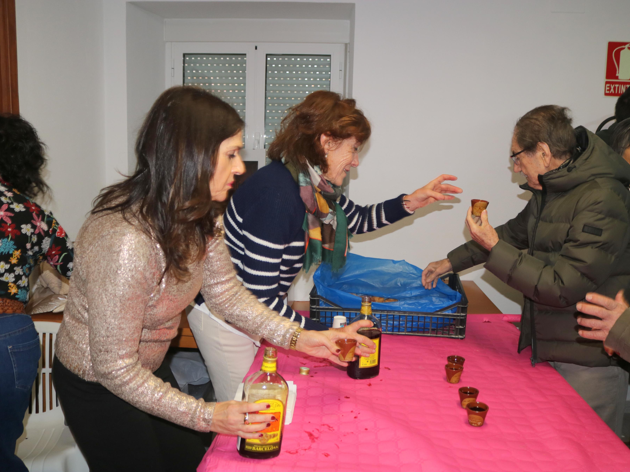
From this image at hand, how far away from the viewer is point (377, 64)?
3.17m

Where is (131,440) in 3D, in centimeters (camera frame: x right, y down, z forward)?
(-47, 52, 127)

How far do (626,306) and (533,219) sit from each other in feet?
1.88

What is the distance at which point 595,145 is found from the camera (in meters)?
1.70

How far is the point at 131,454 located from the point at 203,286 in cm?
47

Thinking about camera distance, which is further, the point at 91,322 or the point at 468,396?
the point at 468,396

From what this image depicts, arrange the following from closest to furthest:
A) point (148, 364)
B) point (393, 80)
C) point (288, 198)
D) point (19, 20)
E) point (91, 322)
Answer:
point (91, 322)
point (148, 364)
point (288, 198)
point (19, 20)
point (393, 80)

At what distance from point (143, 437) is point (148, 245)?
1.78ft

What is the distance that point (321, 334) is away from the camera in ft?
4.71

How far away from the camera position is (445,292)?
6.50ft

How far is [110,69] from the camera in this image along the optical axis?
3.33m

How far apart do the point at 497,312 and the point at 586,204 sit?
1.13 metres

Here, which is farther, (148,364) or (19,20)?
(19,20)

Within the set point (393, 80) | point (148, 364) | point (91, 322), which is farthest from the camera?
point (393, 80)

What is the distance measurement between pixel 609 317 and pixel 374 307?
79 cm

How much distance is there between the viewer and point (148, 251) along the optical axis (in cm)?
108

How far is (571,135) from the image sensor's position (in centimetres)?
173

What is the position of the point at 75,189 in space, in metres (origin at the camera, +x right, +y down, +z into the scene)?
(-1.47, -0.28, 3.08)

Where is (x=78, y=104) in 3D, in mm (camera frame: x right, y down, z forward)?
(-1448, -803, 3067)

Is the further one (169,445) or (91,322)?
(169,445)

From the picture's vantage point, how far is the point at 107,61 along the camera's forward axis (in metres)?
3.32

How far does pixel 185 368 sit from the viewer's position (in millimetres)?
2977

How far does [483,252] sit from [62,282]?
210 cm
